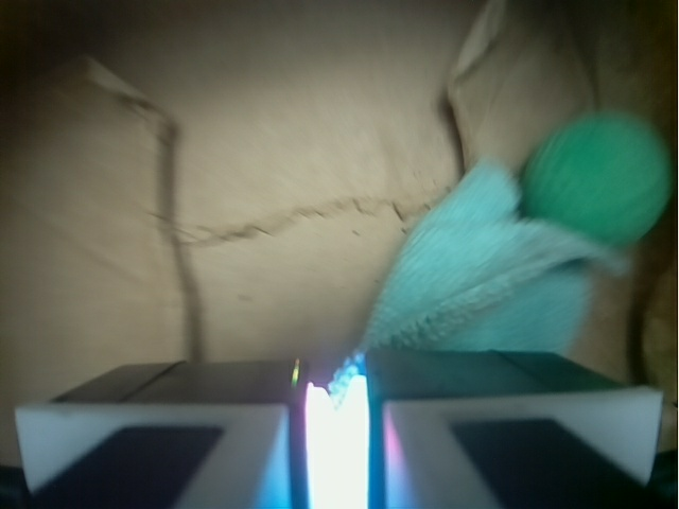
Q: At which pixel can you see a blue cloth, and how far away, in inches? It may not be in the frame, in which case answer absent.
A: (477, 286), 4 inches
Q: Distance, point (291, 277) to point (46, 68)? No need to be exact.
A: around 4 inches
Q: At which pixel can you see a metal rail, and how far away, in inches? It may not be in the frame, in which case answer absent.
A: absent
Q: Locate the round green ball and estimate the distance from the camera (inches). It may not be in the frame, in which case answer absent.
A: (599, 178), 4 inches
